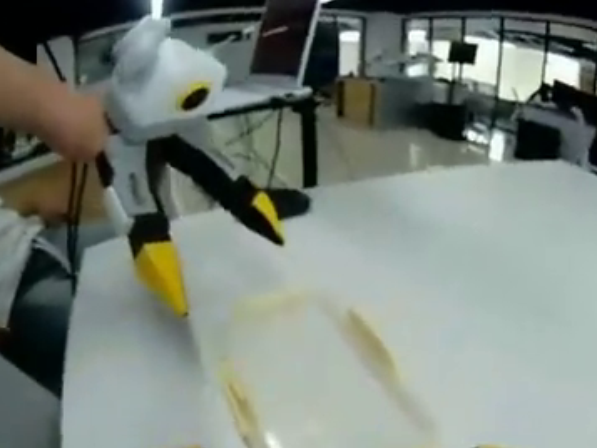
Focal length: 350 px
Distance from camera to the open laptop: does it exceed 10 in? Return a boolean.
true
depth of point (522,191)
About 23.0 in from the camera.
